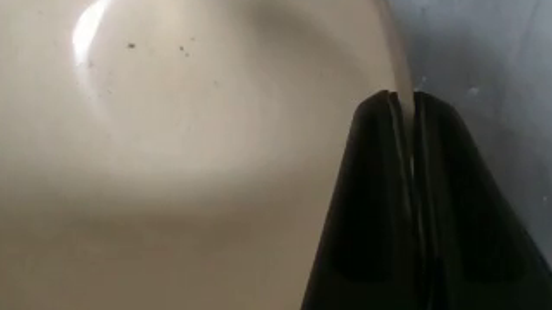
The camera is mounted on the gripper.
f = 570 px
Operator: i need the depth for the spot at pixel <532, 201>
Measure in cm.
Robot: 64.3 cm.
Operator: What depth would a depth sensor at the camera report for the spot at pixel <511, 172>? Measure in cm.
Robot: 64.6 cm.
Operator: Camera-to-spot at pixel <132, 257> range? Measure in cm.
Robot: 18.8 cm.
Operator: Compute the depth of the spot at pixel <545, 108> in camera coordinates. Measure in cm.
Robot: 61.6 cm.
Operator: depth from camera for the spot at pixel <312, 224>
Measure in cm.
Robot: 16.6 cm.
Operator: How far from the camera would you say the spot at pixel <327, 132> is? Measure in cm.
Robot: 16.2 cm.
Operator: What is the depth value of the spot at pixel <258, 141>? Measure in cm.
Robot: 17.9 cm.
